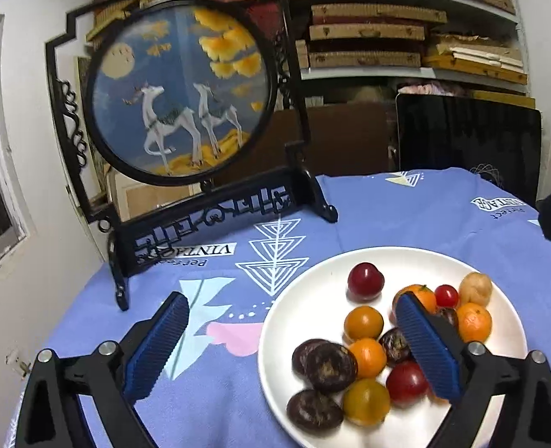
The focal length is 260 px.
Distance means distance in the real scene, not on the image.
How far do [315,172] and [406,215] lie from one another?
2.475ft

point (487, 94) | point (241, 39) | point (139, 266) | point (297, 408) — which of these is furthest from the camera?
point (487, 94)

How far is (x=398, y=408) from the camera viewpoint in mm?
148

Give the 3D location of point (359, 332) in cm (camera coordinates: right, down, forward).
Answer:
(7.1, 9.4, 19.8)

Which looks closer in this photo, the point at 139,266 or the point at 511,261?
the point at 511,261

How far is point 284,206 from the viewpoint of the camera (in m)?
0.479

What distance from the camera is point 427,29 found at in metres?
0.860

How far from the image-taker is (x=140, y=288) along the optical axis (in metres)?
0.354

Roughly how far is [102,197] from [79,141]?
3.819 feet

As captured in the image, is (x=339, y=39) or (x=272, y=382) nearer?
(x=272, y=382)

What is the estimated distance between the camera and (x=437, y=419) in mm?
127

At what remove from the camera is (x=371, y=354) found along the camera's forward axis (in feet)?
0.557

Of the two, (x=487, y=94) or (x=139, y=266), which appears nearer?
(x=139, y=266)

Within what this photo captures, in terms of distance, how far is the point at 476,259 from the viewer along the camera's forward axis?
27.0cm

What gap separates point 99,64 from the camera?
0.810 ft

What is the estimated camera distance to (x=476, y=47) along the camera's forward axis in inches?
30.57

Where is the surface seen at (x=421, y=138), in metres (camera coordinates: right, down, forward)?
(0.624, -0.372, 0.933)

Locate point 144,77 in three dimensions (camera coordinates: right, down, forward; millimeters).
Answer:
(-191, -208, 289)

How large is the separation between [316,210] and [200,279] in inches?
9.44

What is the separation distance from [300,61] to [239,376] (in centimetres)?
112.0

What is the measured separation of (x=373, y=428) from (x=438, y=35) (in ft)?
5.174

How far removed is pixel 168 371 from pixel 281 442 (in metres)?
0.139

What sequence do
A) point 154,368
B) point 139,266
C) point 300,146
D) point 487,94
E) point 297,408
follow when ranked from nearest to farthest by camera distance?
point 154,368 < point 297,408 < point 139,266 < point 300,146 < point 487,94
